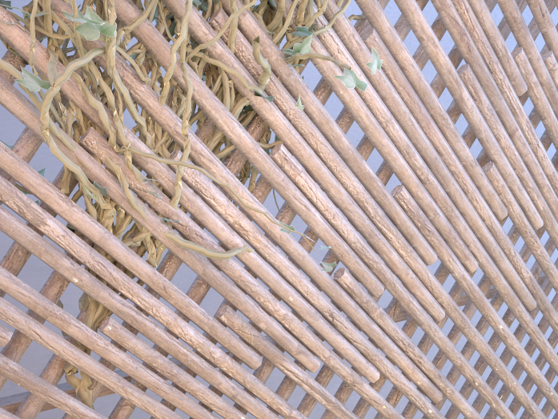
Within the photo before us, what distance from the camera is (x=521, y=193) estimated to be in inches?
72.2

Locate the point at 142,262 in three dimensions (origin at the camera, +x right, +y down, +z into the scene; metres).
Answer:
(-0.25, 0.09, 1.24)

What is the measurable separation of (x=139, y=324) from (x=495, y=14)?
279 cm

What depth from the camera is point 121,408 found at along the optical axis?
126 cm

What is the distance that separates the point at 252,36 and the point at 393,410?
859 mm

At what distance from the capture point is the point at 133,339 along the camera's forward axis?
122 cm

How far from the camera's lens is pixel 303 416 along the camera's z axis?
1.44 metres

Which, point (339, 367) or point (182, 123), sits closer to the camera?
point (182, 123)

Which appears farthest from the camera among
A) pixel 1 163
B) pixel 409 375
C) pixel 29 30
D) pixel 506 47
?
pixel 506 47

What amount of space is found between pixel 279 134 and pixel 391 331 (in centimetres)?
51

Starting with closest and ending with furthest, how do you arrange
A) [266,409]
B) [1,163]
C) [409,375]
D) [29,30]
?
[1,163] → [29,30] → [266,409] → [409,375]

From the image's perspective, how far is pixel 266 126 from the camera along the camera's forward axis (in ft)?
4.80

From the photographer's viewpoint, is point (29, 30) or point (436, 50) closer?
point (29, 30)

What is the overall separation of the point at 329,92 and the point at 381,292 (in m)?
0.43

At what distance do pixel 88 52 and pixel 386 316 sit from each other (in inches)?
32.3

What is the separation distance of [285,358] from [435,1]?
82 centimetres

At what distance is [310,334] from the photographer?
4.75 ft

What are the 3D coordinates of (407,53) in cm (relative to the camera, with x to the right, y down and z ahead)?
(27, -30, 160)

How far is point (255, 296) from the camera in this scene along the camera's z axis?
1.38 m

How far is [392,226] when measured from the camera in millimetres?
1583

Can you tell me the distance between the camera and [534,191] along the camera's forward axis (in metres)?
1.86

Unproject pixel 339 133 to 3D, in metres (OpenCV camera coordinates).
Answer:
(0.12, -0.14, 1.49)

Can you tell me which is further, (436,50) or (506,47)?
(506,47)
